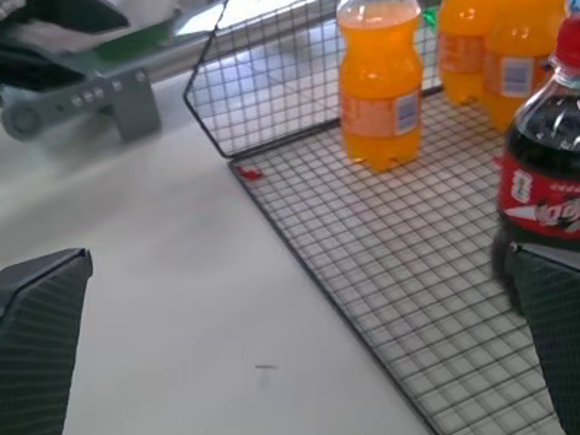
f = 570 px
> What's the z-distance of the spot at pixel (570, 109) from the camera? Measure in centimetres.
26.6cm from the camera.
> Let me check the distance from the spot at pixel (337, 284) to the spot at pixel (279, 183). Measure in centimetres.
They're about 12.9cm apart.
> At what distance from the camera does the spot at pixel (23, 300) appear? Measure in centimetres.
The depth is 7.1cm.
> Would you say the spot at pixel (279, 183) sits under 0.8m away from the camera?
Yep.
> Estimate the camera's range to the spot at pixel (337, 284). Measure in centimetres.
Estimated at 36.3cm.
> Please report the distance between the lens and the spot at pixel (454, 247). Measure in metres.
0.380m.
